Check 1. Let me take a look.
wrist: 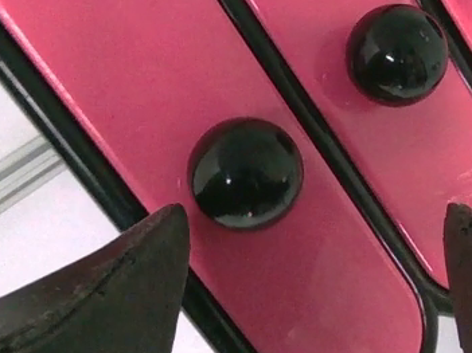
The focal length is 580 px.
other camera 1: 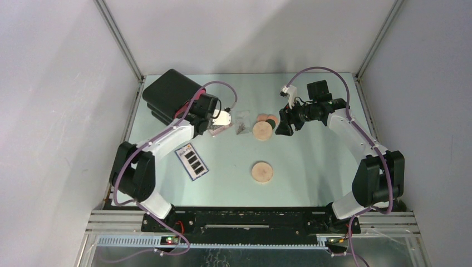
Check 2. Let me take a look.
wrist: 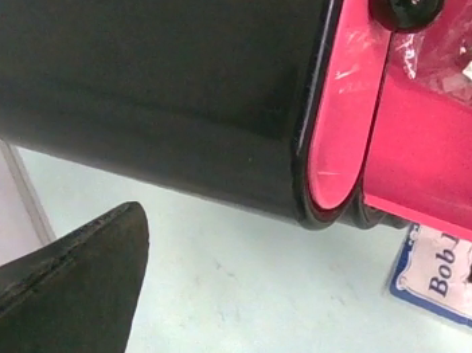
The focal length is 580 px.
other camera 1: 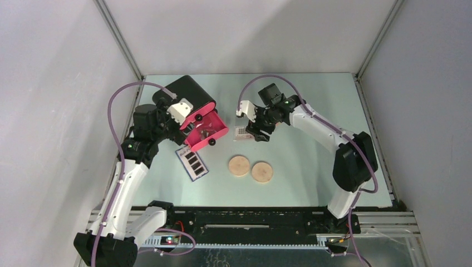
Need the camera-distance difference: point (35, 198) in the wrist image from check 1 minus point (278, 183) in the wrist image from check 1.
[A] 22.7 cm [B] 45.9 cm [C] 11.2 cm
B

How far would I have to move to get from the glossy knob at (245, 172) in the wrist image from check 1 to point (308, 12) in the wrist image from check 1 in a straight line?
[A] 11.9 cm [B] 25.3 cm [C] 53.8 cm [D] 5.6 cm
D

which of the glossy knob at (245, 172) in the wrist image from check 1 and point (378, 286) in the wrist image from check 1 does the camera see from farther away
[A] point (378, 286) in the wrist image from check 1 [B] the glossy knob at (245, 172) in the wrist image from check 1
A

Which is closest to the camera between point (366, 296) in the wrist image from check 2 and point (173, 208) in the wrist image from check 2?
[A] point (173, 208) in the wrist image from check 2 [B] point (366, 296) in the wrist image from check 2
B

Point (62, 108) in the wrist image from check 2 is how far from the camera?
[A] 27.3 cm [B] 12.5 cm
A

